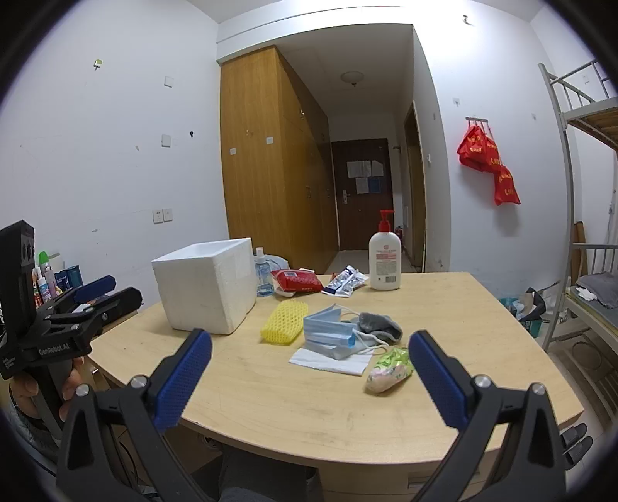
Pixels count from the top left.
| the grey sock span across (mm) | 38 |
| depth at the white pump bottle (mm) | 556 |
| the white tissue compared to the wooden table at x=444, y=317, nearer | white tissue |
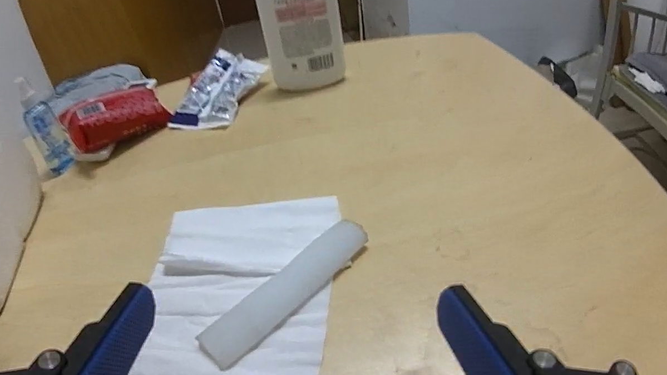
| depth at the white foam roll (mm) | 170 |
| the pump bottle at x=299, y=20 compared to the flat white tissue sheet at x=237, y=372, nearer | flat white tissue sheet |
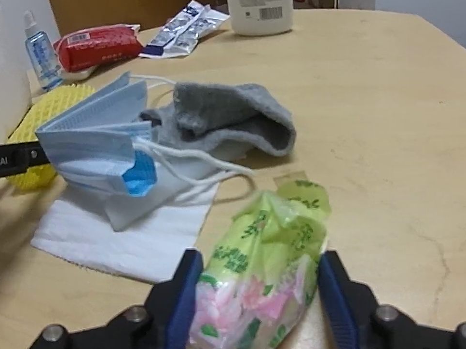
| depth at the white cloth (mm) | 148 |
